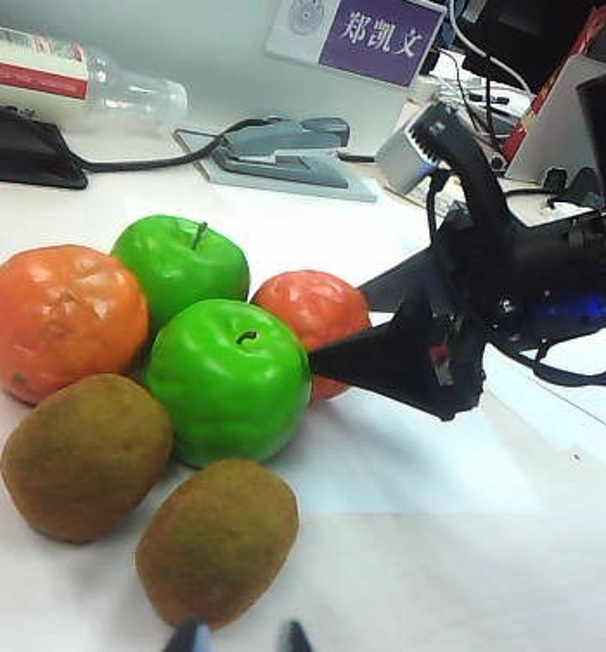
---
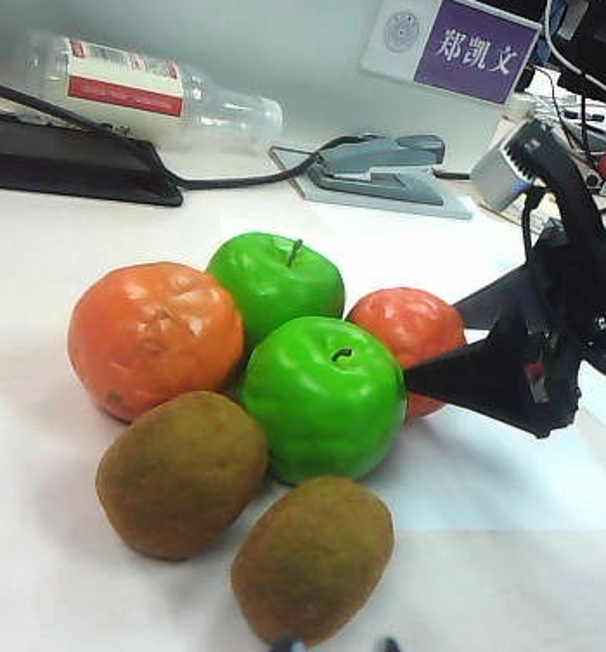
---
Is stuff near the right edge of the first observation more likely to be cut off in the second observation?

yes

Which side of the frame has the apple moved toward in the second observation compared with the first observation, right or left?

right

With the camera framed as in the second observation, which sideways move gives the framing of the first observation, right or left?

right

